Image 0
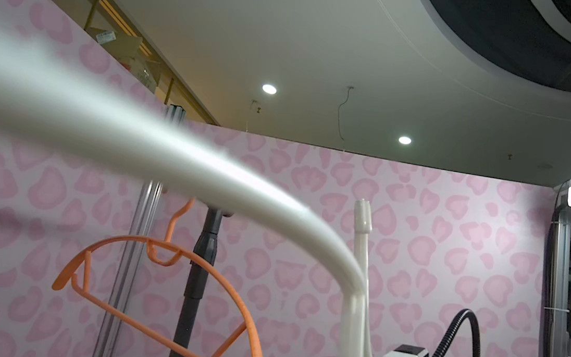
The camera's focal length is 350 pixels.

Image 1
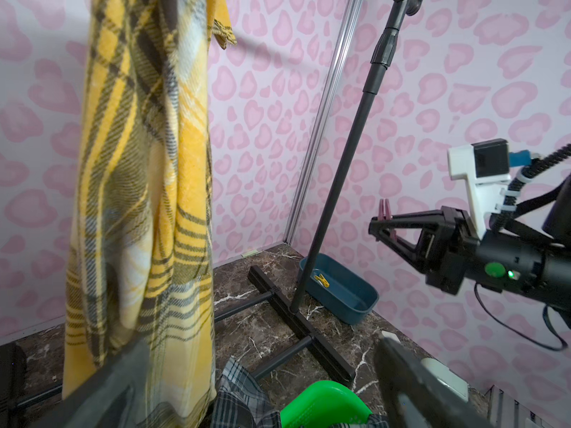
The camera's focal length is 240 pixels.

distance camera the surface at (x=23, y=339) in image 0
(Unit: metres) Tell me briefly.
Maybe 0.692 m.
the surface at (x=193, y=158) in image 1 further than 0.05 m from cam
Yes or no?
Yes.
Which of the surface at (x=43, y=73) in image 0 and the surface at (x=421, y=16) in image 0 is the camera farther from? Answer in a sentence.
I'd go with the surface at (x=421, y=16) in image 0.
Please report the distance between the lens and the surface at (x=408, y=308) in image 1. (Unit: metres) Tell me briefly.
About 0.804 m.
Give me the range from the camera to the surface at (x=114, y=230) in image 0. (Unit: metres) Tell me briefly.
Looks like 0.869 m.
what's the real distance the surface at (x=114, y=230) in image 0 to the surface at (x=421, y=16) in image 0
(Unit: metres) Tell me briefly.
1.702 m or so.
